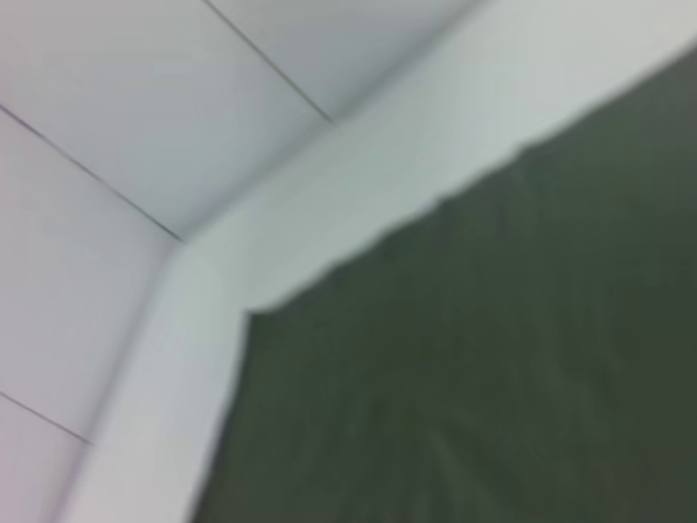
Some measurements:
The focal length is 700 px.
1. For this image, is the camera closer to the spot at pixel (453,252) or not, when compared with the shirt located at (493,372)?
no
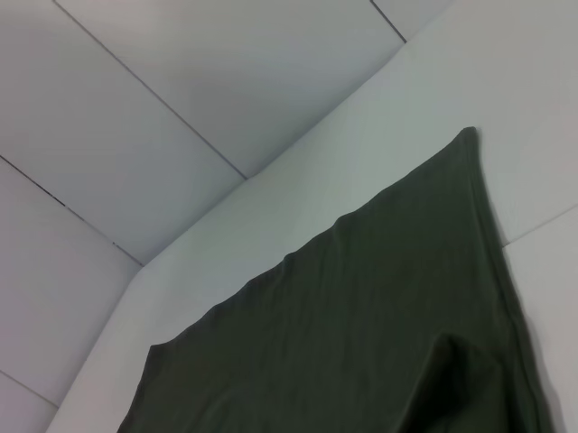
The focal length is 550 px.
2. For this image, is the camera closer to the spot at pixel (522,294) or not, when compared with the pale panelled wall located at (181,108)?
yes
